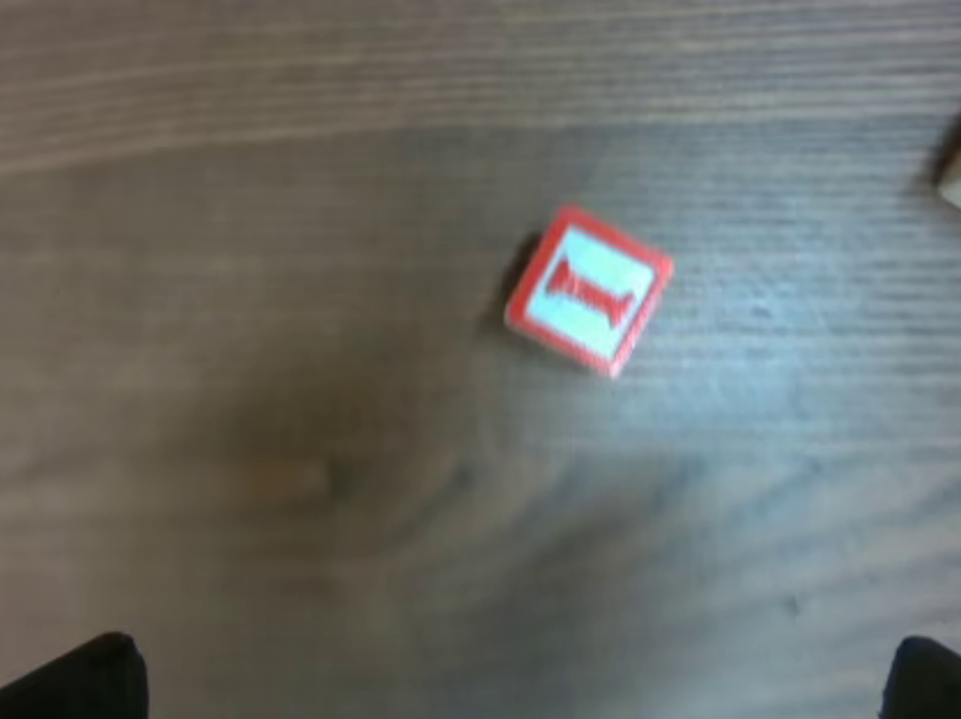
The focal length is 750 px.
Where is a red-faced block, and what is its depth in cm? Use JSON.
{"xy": [596, 276], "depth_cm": 16.9}
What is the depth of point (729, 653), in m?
0.20
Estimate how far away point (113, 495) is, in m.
0.21
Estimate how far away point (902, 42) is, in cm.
19.1
